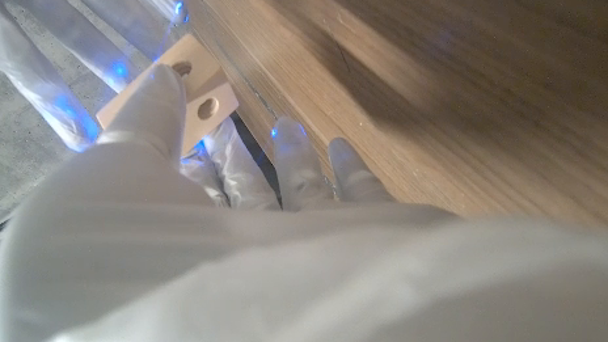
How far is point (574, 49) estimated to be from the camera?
0.335 feet

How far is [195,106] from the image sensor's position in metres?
0.131

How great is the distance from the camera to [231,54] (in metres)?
0.487

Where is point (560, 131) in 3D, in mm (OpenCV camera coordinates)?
(85, -12, 117)

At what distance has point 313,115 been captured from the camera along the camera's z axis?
0.309m

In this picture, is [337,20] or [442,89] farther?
[337,20]

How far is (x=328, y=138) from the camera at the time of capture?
0.303 metres

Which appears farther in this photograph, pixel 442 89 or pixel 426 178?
pixel 426 178

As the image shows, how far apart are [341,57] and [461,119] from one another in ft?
0.301

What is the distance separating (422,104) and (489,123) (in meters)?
0.035

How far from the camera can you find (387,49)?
0.553 feet

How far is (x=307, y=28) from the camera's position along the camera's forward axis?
9.07 inches

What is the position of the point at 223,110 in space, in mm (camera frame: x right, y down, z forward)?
(-40, -27, 140)

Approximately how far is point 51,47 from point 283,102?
1.898 ft

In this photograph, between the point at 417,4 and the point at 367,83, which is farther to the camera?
the point at 367,83

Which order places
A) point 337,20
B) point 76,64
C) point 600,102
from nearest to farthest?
point 600,102 → point 337,20 → point 76,64

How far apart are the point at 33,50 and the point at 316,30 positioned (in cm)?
17.5

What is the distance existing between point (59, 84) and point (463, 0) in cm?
18.7

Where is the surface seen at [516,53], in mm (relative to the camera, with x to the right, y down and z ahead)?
(71, -36, 116)

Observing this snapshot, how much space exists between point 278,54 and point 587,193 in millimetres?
254

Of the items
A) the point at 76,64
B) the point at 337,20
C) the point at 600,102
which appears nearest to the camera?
the point at 600,102

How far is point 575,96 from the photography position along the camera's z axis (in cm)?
10.8

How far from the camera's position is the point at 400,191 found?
0.765 ft
